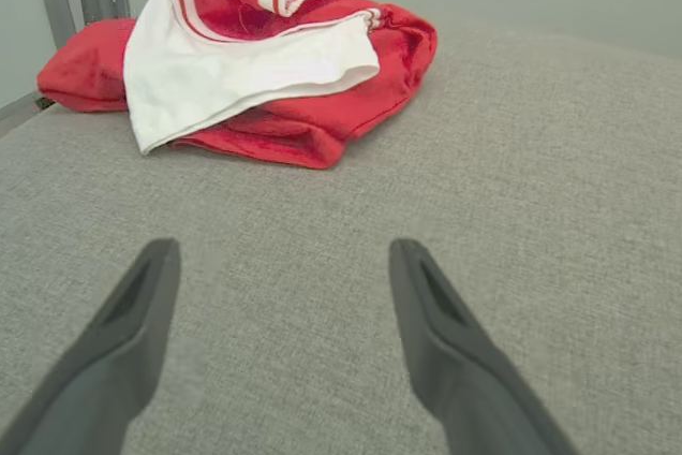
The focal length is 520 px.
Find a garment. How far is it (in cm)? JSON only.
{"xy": [269, 64], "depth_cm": 27.3}
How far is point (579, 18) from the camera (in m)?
0.68
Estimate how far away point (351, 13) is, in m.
0.32
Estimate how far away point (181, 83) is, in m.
0.28
